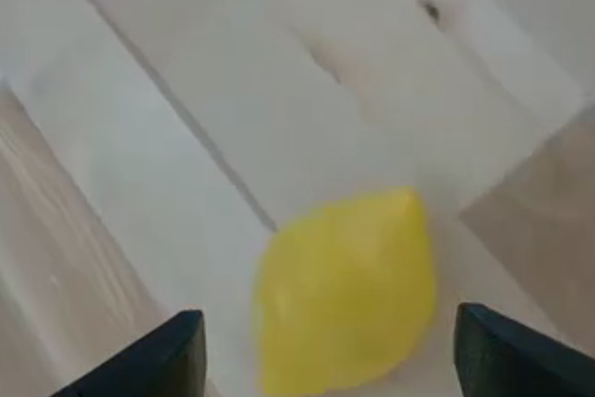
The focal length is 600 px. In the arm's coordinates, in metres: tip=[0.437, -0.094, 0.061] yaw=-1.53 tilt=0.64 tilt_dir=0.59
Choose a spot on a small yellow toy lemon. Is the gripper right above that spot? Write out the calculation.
Small yellow toy lemon: at (345, 271)
Where the gripper would land: (366, 334)
Error right in the picture ≈ -0.003 m
Error up in the picture ≈ 0.015 m
Picture right, in the arm's axes = (cos(yaw), sin(yaw)) = (cos(-1.53), sin(-1.53)) = (0.041, -0.999)
Picture up, in the arm's axes = (-sin(yaw), cos(yaw)) = (0.999, 0.041)
Move = error right × picture right + error up × picture up = -0.003 × (0.041, -0.999) + 0.015 × (0.999, 0.041) = (0.015, 0.004) m
Target = tip + move = (0.437, -0.094) + (0.015, 0.004) = (0.452, -0.090) m
Distance to move = √(0.015² + 0.004²) = 0.016 m
Lined up (within 0.02 m)? 0.016 < 0.02, so yes
